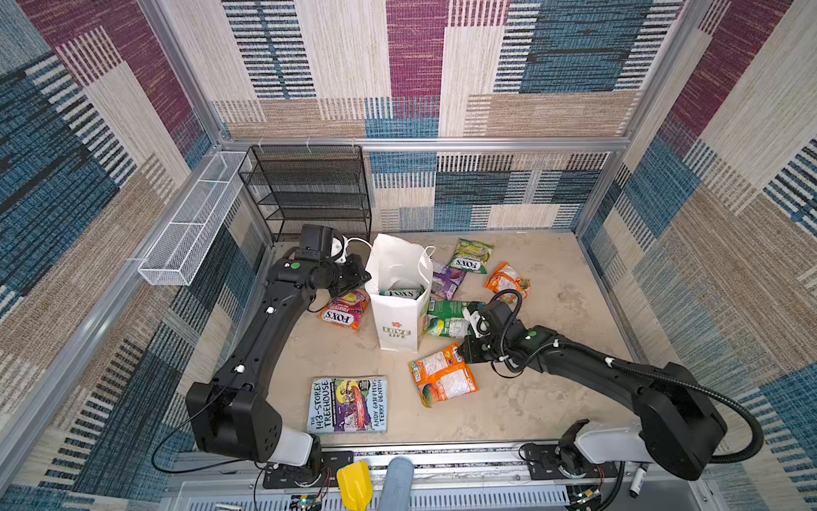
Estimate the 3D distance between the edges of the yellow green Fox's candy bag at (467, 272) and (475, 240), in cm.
14.0
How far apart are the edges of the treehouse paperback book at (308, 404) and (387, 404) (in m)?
0.197
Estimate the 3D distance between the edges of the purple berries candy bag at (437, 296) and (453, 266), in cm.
12.3
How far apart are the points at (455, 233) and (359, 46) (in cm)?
71.0
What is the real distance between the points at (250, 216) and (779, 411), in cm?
143.3
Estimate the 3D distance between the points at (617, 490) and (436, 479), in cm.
39.8
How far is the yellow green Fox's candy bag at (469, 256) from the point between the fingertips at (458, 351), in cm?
37.8
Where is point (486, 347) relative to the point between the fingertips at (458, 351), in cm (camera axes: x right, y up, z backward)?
4.7, 4.1, 12.2
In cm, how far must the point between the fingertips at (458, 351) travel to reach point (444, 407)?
14.6
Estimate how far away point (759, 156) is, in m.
0.619
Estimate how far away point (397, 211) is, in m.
1.203
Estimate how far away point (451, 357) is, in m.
0.864
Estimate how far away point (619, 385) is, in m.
0.483
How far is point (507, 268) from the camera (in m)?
1.099
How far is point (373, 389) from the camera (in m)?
0.838
